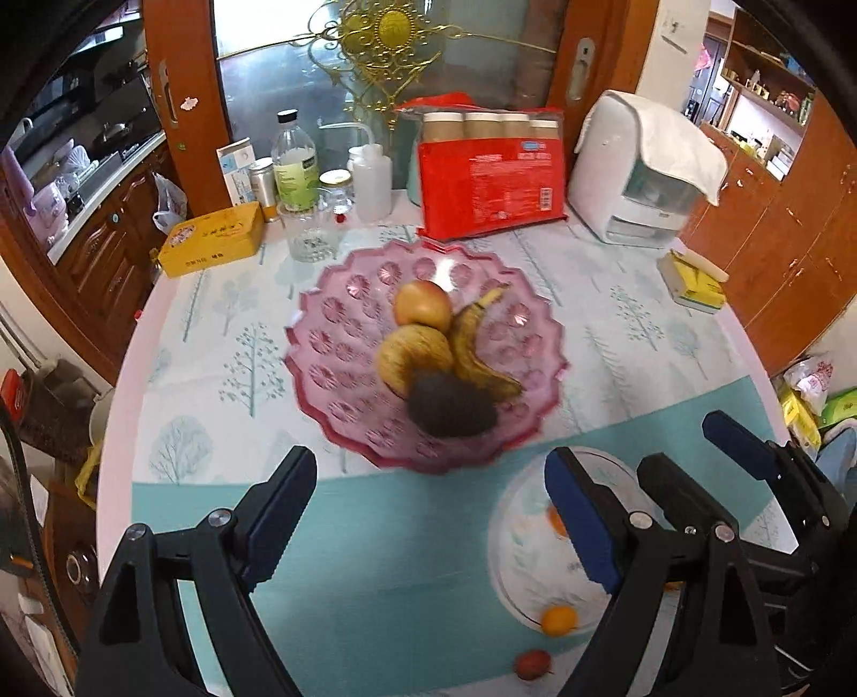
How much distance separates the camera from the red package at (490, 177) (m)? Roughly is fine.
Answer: About 0.42 m.
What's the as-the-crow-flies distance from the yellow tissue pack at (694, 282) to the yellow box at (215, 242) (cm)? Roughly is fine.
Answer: About 82 cm.
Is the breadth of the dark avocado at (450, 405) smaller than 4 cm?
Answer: Nope.
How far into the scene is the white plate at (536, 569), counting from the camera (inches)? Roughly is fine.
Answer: About 10 in.
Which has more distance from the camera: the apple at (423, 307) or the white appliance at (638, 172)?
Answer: The white appliance.
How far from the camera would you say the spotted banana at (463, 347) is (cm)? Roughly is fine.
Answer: About 34 cm.
